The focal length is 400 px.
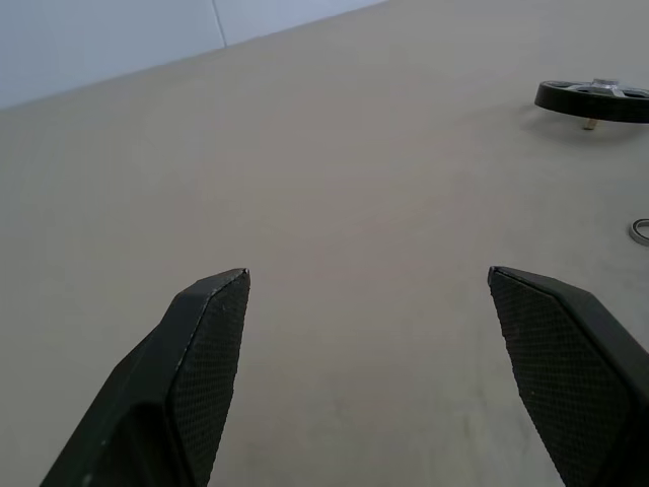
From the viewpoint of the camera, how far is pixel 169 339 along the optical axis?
0.066m

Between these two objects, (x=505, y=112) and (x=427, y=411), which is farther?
(x=505, y=112)

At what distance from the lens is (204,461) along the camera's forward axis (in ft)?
0.225

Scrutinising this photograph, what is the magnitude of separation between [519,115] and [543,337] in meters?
0.265

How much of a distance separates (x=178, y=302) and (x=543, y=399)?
0.241ft

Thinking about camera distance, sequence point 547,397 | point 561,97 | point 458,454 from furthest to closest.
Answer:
point 561,97 > point 458,454 > point 547,397

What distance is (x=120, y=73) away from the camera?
0.544 metres

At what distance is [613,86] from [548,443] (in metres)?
0.262

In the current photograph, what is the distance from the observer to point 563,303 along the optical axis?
7.2 centimetres

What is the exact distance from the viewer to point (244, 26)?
0.575 metres

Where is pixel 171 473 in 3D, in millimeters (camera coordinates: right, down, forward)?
(-23, 36, 62)

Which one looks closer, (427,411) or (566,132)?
(427,411)

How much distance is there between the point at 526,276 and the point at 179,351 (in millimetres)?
73

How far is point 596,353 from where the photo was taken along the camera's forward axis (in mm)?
62

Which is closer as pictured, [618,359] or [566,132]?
[618,359]

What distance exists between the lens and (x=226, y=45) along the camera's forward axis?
57.8 cm

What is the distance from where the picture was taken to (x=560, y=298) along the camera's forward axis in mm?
73

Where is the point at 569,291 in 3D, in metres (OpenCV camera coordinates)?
(0.048, 0.009, 0.074)

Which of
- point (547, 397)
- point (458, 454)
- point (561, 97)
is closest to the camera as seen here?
point (547, 397)

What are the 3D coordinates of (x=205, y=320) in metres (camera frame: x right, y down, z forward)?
(-0.020, 0.014, 0.071)

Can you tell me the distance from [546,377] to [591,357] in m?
0.015

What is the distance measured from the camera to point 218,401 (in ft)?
0.251
